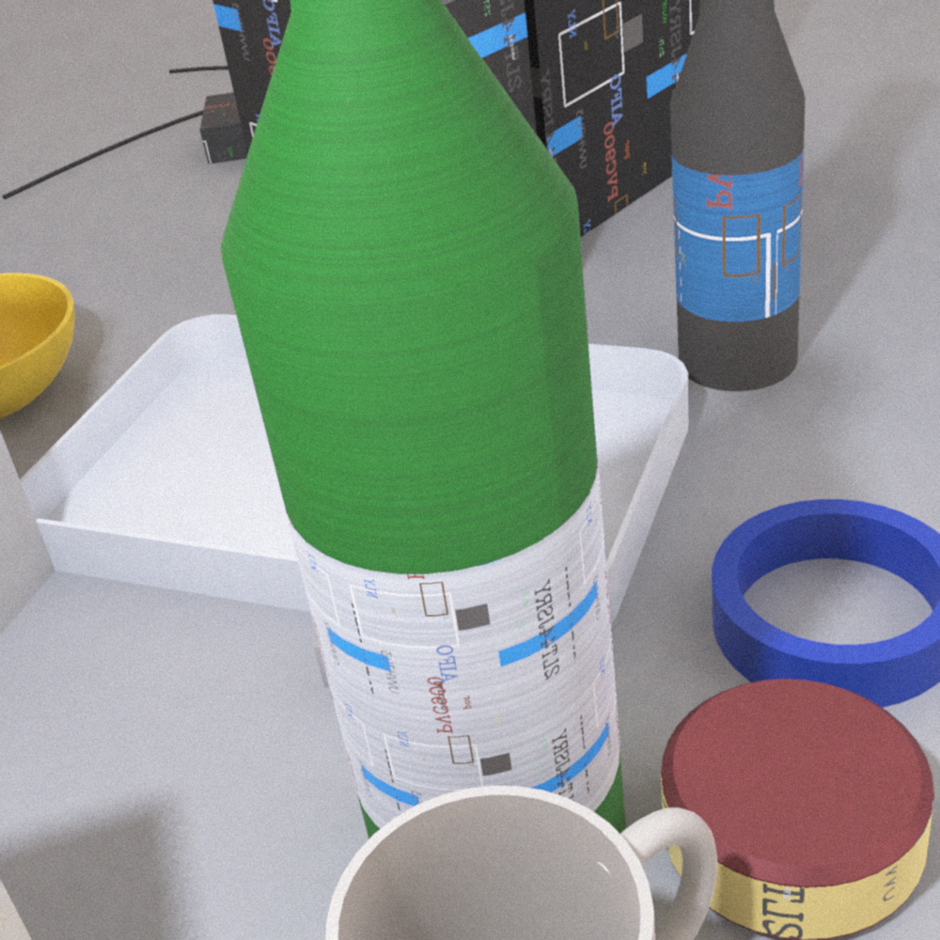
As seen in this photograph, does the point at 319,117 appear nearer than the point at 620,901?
Yes

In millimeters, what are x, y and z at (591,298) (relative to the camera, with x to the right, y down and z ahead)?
(69, -97, 757)

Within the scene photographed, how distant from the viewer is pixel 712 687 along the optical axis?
50.7cm

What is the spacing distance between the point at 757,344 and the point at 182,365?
31.0 centimetres

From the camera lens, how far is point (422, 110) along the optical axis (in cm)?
29.0

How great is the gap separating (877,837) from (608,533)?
20.8cm

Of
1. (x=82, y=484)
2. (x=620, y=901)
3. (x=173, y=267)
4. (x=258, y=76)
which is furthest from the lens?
(x=173, y=267)

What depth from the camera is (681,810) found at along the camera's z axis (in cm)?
36.5

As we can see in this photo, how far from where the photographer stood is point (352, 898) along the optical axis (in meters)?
0.341

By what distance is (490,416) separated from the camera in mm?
316

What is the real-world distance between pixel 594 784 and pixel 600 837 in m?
0.067

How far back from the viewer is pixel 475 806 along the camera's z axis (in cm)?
35.8

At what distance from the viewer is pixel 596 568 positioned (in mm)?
374

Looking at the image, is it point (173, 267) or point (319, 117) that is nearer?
point (319, 117)

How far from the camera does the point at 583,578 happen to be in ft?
1.201

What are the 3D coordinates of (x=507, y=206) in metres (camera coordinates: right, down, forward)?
(0.008, -0.059, 0.300)

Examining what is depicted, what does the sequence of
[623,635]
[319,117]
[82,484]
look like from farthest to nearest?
1. [82,484]
2. [623,635]
3. [319,117]

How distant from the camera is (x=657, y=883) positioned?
17.33 inches

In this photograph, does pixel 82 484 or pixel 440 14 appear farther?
pixel 82 484

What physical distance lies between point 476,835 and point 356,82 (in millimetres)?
200

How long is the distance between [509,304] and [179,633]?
1.033ft

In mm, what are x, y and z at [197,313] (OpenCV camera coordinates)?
(-162, -93, 799)

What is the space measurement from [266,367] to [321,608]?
0.262 feet
